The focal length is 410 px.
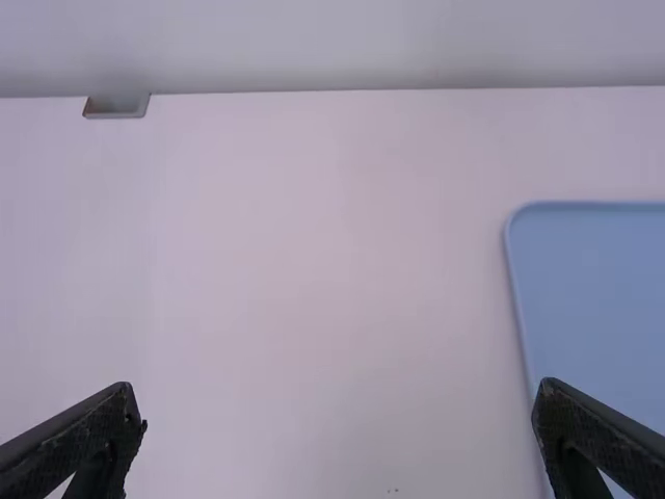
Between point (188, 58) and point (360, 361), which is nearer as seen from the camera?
point (360, 361)

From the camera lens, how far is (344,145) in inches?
14.73

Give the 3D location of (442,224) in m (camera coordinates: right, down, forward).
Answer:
(0.089, -0.025, 0.335)

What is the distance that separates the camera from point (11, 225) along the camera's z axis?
34.8 cm

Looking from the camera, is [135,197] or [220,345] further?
[135,197]

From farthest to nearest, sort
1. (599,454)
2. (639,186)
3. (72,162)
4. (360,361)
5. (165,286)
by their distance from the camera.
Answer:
(72,162), (639,186), (165,286), (360,361), (599,454)

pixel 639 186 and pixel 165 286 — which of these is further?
pixel 639 186

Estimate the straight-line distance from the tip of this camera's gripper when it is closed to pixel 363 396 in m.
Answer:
0.194

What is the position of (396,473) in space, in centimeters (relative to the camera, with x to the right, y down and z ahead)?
(4.0, 13.9, 25.7)

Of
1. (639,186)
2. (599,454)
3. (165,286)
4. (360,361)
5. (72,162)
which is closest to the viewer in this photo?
(599,454)

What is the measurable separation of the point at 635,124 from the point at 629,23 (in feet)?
0.289

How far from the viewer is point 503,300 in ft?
0.998

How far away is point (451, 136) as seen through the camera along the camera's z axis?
37.5 centimetres

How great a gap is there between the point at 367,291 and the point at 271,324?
76 mm

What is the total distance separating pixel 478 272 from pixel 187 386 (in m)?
0.230

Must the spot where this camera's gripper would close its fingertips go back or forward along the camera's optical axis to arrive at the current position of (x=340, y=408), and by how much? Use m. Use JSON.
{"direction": "forward", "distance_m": 0.181}

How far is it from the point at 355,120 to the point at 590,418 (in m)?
0.352

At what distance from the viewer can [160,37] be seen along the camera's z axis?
38.1 cm

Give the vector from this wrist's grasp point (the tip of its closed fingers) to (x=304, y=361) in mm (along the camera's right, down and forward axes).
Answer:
(-21, 41, 195)

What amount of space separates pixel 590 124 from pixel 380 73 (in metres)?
0.205

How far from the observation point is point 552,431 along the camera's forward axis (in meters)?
0.087

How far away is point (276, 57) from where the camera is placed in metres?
0.398

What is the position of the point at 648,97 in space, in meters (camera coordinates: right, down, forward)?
(0.303, -0.151, 0.388)

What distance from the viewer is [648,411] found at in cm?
26.7

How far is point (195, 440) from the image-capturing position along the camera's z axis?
10.61 inches

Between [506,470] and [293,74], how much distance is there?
388mm

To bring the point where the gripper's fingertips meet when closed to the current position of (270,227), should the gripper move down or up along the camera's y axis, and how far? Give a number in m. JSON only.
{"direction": "up", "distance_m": 0.057}
